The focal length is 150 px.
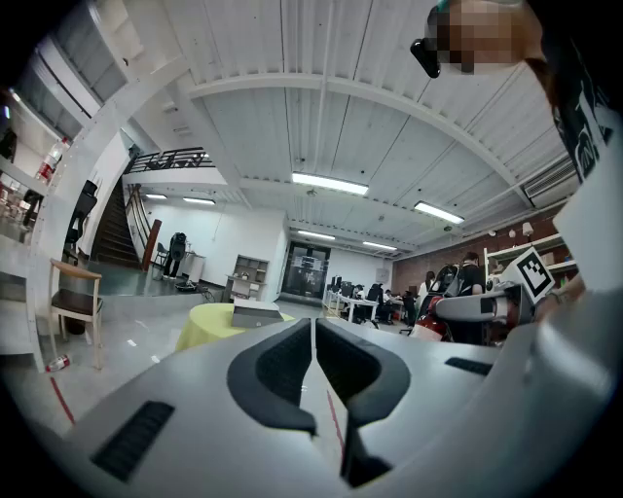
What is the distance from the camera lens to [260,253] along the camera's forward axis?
3.913 meters

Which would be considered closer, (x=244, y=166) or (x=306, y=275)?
(x=244, y=166)

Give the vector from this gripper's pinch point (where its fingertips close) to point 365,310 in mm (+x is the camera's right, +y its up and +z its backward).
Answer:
(1180, -1336, -2918)

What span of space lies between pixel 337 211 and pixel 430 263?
11.691 feet

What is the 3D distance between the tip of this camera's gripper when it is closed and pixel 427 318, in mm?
164

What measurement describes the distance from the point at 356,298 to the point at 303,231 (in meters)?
2.607

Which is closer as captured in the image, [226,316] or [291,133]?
[226,316]

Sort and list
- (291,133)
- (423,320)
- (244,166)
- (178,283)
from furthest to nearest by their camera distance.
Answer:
1. (244,166)
2. (178,283)
3. (291,133)
4. (423,320)

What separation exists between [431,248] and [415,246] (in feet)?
2.246

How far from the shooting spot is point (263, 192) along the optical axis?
3503 mm

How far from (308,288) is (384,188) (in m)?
3.861

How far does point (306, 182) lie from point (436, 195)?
101.22 inches

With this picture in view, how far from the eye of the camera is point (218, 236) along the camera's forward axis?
3871 millimetres

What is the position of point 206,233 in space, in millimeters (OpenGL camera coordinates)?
(-3142, 439, -3837)

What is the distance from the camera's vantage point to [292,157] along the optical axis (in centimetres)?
226.2

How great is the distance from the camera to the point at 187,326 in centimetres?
47.3

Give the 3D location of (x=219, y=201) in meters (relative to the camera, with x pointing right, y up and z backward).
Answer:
(-2.955, 1.497, -4.129)

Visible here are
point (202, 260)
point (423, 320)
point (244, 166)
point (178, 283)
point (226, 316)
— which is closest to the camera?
point (423, 320)

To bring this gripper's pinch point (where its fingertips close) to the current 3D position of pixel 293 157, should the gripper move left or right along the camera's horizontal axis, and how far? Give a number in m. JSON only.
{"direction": "left", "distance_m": 0.326}

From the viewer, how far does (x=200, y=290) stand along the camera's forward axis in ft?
8.105

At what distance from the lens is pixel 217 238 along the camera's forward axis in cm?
385.6

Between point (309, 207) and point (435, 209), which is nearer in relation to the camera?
point (435, 209)

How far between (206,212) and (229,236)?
1218mm

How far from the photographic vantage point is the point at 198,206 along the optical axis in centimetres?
396.3

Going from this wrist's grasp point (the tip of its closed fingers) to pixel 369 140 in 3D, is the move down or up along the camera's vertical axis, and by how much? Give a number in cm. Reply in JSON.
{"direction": "up", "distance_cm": 154.9}

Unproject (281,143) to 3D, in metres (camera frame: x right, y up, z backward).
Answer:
(-0.476, 1.656, -1.998)

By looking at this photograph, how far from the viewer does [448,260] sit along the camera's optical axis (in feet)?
11.407
